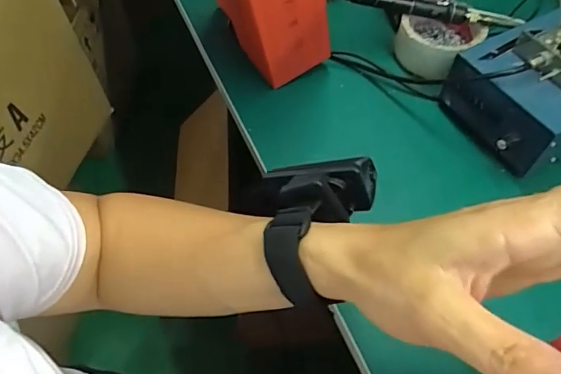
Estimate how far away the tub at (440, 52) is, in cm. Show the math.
Edge pixels: (393, 38), (486, 38)
Actual size ≈ 10.3 cm
Size in pixels = 486 - 393 = 93 px
Focal length ≈ 450 px
Depth = focal length × actual size / size in pixels = 450 × 10.3 / 93 = 49.8 cm
